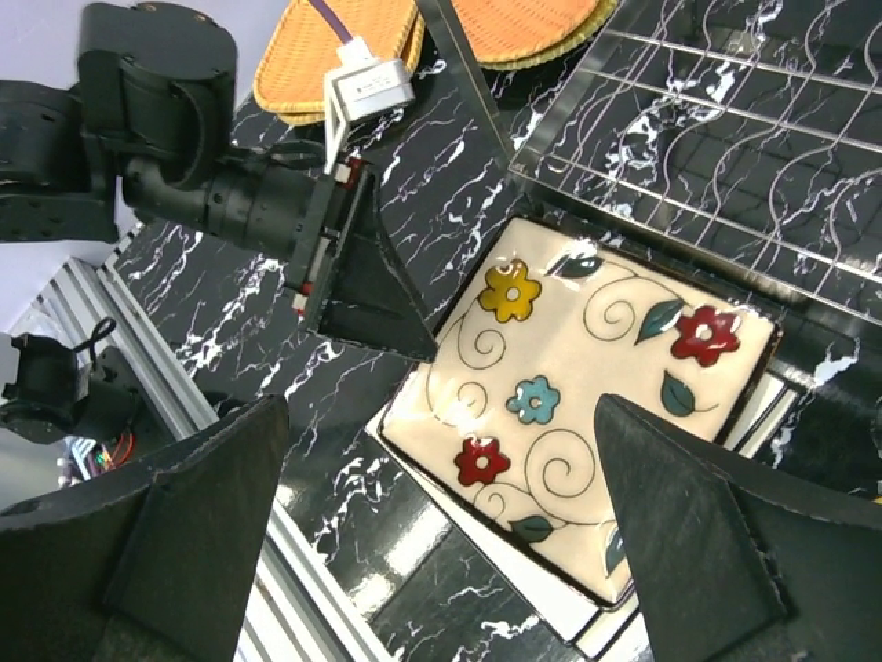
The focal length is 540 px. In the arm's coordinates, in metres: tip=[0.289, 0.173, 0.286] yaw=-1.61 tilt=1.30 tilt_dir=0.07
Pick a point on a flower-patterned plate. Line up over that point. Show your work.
Flower-patterned plate: at (561, 323)
Where the gripper would land: (585, 501)
Error right in the picture ≈ -0.001 m
Error up in the picture ≈ 0.124 m
Picture right, in the arm's axes = (cos(yaw), sin(yaw)) = (cos(-1.61), sin(-1.61)) = (-0.039, -0.999)
Picture up, in the arm's axes = (-sin(yaw), cos(yaw)) = (0.999, -0.039)
Move = error right × picture right + error up × picture up = -0.001 × (-0.039, -0.999) + 0.124 × (0.999, -0.039) = (0.124, -0.004) m
Goal = tip + move = (0.289, 0.173) + (0.124, -0.004) = (0.413, 0.169) m
Length of the move = √(0.124² + (-0.004)²) = 0.124 m
Lined up before the move (within 0.02 m)? 0.124 ≥ 0.02, so no
